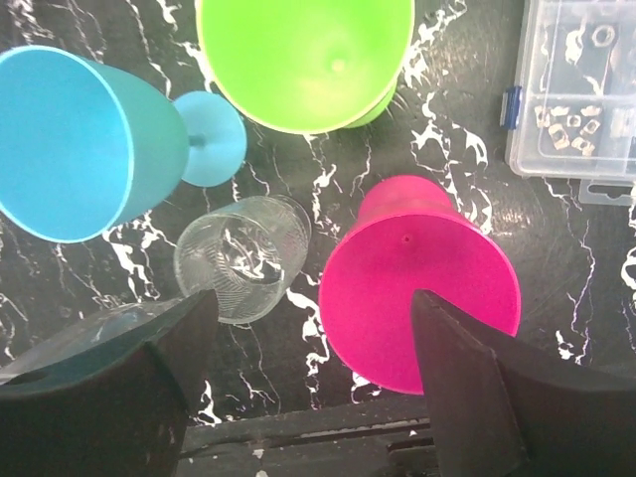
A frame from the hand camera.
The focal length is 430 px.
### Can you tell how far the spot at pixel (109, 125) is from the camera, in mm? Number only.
262

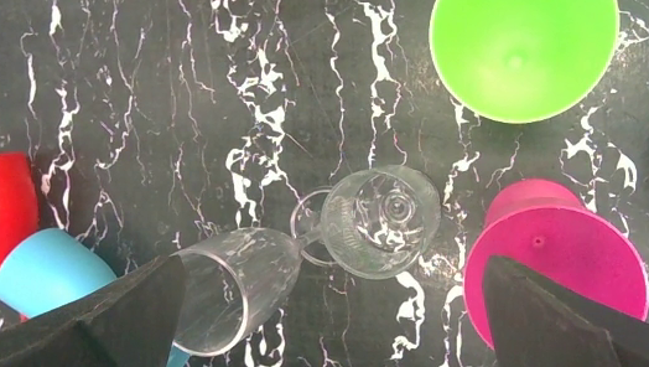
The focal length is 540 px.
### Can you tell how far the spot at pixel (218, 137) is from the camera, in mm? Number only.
484

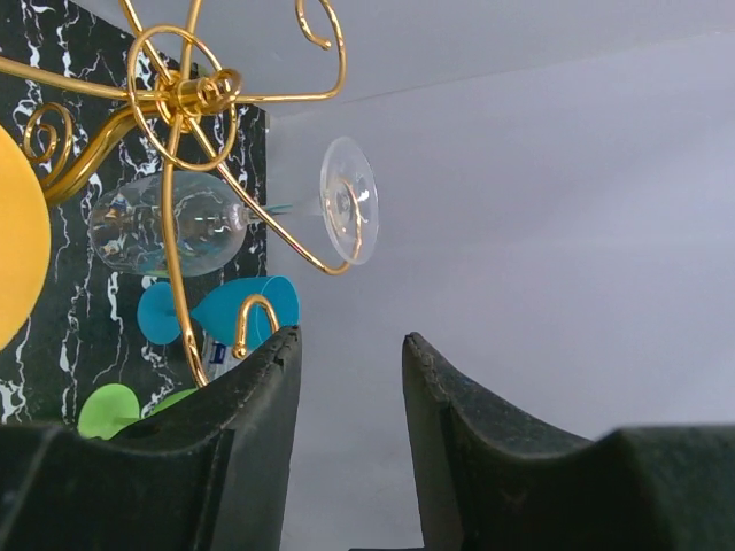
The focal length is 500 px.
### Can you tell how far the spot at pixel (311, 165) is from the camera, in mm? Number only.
816

